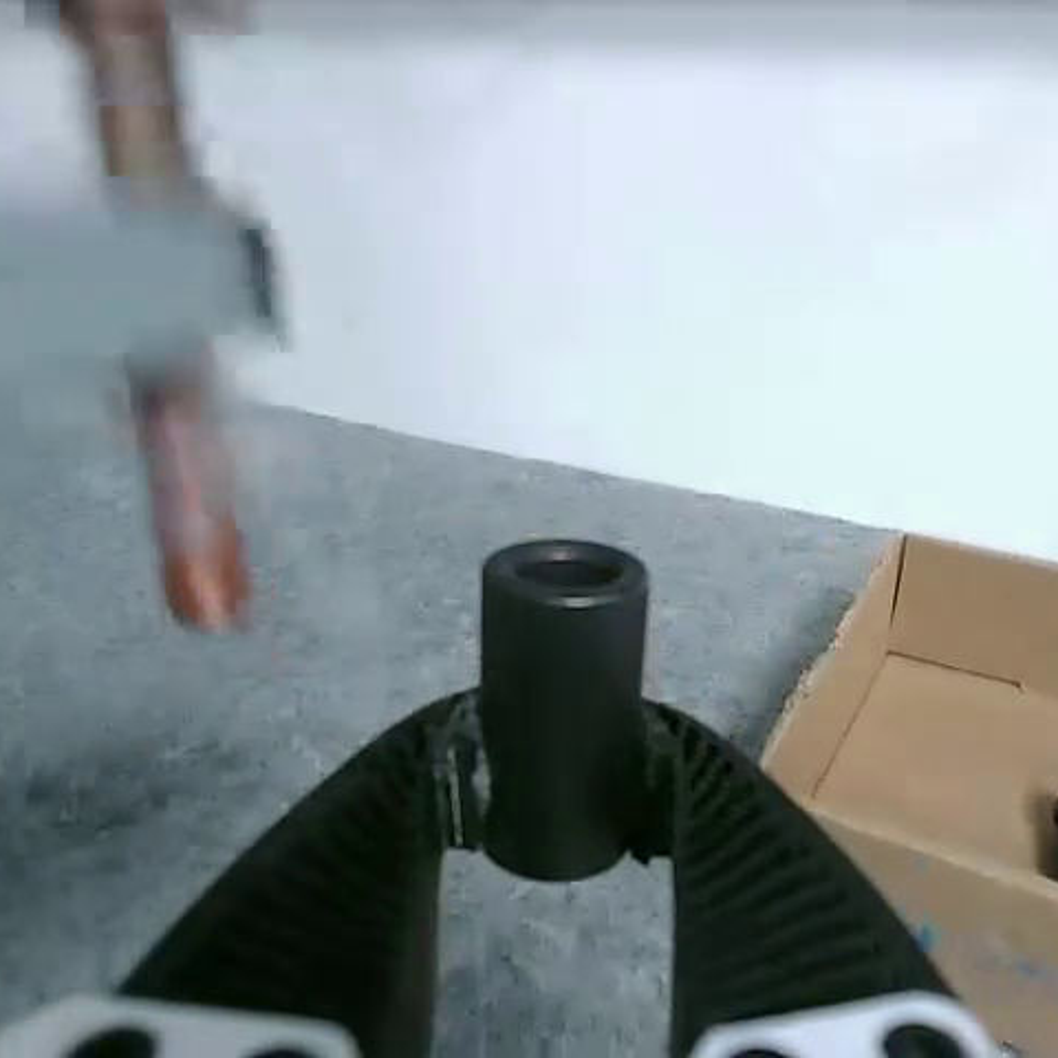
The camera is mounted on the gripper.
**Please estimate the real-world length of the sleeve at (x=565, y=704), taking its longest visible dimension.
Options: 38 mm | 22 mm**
38 mm

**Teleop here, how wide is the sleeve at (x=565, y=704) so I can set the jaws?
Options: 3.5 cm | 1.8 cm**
1.8 cm

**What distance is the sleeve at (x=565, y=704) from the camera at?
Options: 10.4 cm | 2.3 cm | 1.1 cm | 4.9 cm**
10.4 cm

